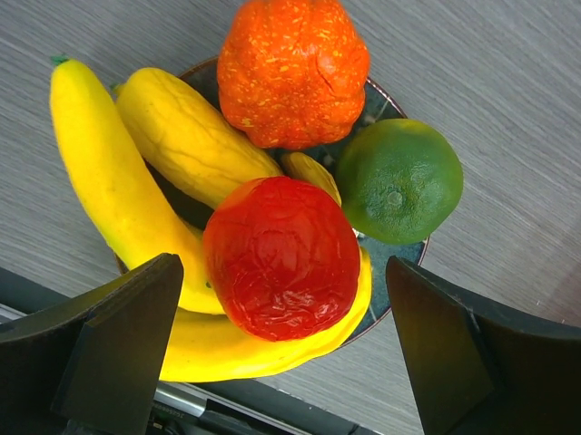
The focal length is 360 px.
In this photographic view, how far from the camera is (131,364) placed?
102 millimetres

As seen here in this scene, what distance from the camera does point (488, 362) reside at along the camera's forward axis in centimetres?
7.5

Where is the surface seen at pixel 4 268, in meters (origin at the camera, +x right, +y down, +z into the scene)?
(-0.196, 0.034, 0.242)

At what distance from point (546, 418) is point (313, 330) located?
101mm

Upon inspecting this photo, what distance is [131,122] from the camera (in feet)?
0.574

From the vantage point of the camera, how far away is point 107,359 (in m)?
0.088

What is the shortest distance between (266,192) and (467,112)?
0.610 feet

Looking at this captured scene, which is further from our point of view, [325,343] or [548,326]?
[325,343]

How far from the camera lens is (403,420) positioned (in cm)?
31.6

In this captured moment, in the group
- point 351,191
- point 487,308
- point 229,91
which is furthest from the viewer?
point 351,191

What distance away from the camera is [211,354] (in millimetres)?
181

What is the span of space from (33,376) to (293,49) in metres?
0.144

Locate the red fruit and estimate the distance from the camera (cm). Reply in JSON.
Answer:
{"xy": [281, 258], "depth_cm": 14.1}

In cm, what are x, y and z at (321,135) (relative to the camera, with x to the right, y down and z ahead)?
(1.6, -4.4, 18.7)

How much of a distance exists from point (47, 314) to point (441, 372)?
10.1 cm

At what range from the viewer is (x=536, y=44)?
0.251 meters

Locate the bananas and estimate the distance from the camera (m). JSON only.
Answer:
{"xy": [100, 181], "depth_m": 0.150}

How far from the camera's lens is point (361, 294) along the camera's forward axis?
0.210m

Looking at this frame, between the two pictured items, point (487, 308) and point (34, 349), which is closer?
point (34, 349)

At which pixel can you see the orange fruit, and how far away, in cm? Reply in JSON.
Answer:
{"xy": [292, 68], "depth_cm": 15.8}
